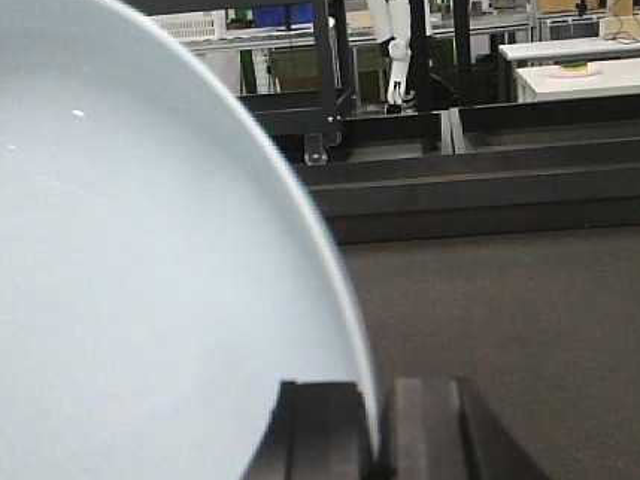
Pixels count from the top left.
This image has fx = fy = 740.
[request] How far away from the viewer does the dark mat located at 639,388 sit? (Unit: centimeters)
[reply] 61 cm
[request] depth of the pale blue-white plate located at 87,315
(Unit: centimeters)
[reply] 16 cm
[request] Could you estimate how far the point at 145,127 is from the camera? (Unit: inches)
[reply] 6 in
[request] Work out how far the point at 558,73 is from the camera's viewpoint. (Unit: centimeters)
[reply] 238 cm
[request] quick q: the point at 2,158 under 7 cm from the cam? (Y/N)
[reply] N
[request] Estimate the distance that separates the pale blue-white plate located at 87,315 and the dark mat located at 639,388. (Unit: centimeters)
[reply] 56 cm
